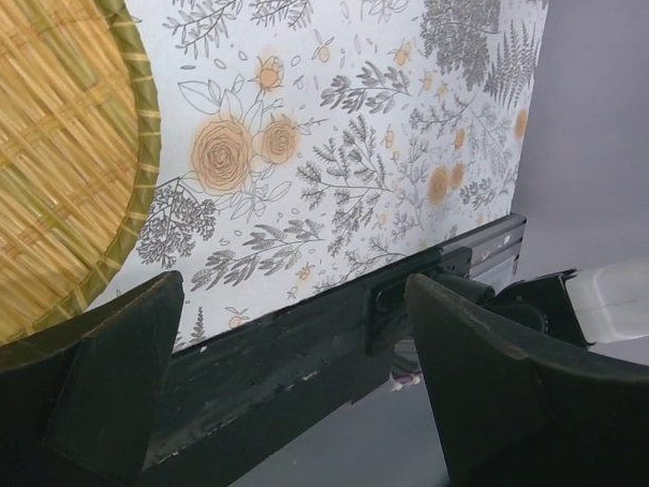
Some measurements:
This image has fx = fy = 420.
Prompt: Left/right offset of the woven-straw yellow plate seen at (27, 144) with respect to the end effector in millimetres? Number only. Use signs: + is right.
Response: -98

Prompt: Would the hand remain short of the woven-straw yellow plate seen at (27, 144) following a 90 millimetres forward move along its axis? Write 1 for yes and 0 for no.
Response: 0

